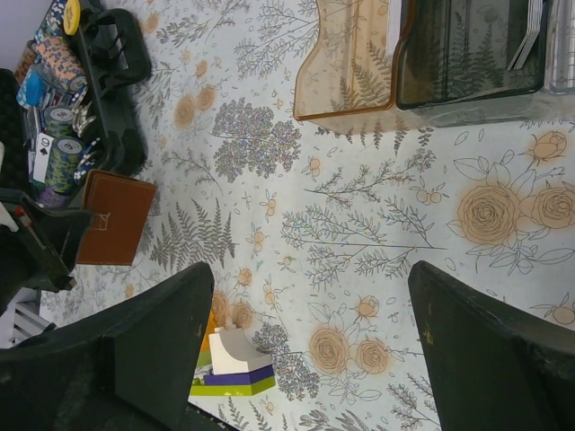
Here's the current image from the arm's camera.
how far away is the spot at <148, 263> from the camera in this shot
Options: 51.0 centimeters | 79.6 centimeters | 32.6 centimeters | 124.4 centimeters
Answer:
51.0 centimeters
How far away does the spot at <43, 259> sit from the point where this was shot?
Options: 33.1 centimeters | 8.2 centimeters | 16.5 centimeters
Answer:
33.1 centimeters
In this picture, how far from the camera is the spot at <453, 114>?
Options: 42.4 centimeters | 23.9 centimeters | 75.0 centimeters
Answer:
23.9 centimeters
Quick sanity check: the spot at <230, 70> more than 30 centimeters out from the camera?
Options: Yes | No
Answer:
Yes
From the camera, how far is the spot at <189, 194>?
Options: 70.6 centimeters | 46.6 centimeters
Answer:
46.6 centimeters
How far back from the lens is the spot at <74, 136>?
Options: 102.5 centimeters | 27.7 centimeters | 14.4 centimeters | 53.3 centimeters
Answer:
53.3 centimeters
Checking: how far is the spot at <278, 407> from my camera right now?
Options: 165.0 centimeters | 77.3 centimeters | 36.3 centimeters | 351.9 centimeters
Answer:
36.3 centimeters
